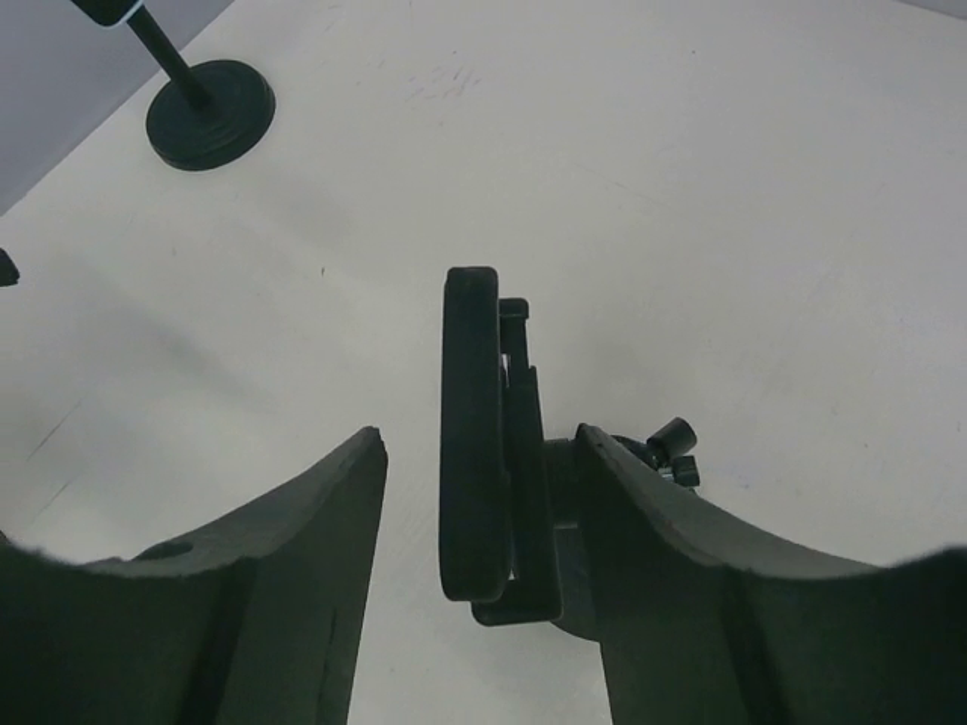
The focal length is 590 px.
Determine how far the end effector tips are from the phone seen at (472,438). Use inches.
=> 1
